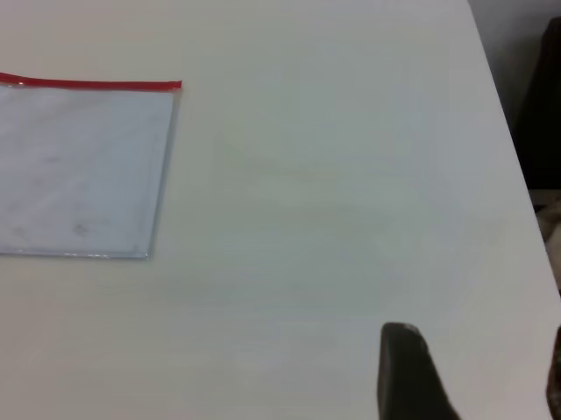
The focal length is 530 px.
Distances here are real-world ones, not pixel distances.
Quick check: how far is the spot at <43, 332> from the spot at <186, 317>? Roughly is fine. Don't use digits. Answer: Five inches
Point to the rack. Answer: Not in the image
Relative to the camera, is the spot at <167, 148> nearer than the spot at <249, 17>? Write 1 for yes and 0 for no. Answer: 1
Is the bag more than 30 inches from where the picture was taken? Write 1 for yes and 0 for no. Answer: 0
